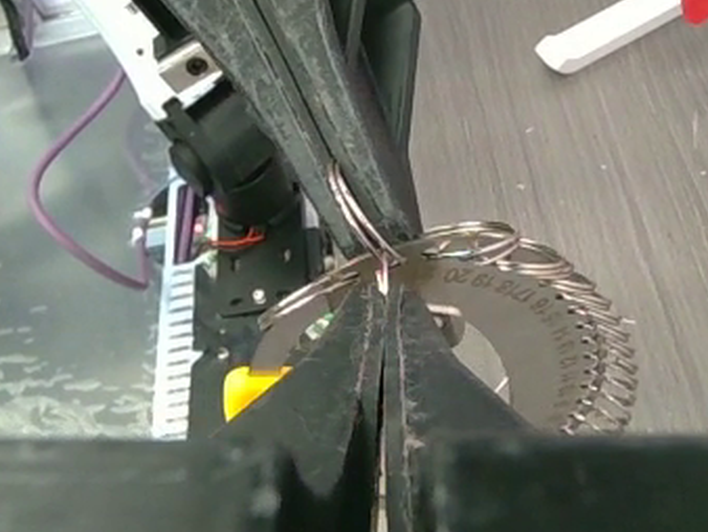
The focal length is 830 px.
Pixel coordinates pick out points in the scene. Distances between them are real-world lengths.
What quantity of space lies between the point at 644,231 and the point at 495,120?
156mm

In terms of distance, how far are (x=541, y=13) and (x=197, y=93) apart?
0.342 meters

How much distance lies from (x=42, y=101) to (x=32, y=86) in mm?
28

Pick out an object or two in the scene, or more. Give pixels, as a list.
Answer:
- keyring (572, 331)

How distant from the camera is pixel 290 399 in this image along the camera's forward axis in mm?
94

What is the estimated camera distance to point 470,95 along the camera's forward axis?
684 mm

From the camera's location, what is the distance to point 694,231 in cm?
57.6

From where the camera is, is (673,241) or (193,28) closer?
(193,28)

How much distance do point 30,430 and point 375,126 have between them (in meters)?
0.529

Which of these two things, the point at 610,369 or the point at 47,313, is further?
the point at 47,313

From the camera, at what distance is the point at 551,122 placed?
25.65 inches

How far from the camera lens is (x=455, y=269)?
161mm

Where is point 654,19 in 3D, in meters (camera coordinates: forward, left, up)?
(0.666, -0.253, 0.207)

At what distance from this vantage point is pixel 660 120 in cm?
62.9

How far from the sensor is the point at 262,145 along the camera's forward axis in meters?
0.553

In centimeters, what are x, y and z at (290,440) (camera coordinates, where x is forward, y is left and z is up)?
(8.2, 0.6, -1.7)

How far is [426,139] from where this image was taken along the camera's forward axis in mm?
671

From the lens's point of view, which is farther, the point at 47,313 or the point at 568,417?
the point at 47,313
